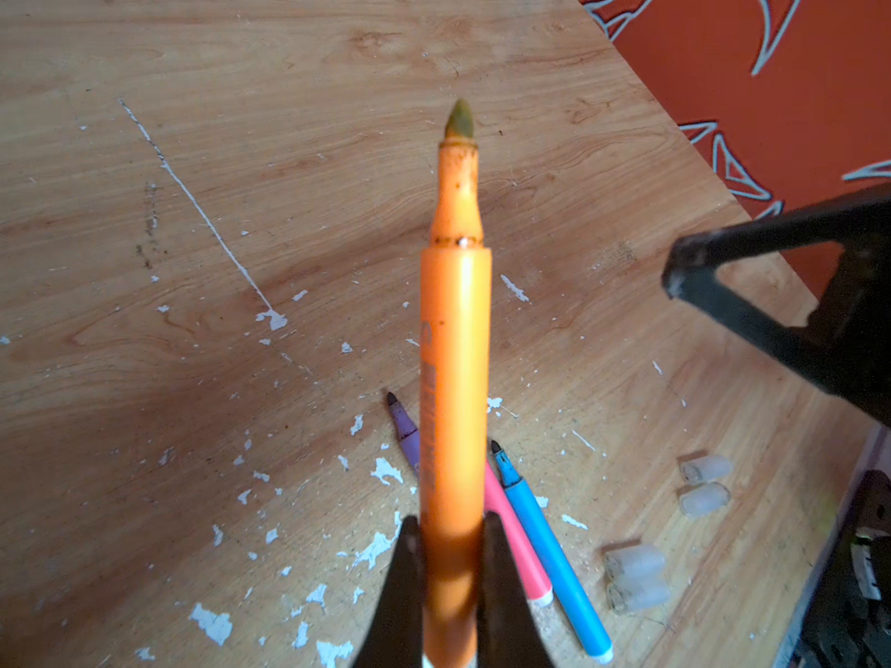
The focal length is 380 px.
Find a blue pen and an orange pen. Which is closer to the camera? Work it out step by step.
Blue pen: pixel (578, 608), depth ≈ 21.1 cm
Orange pen: pixel (455, 258), depth ≈ 7.3 cm
Comparison: 7.3 < 21.1
Closer to the camera: orange pen
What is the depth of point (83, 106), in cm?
23.6
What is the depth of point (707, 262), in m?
0.117
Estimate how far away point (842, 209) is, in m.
0.109
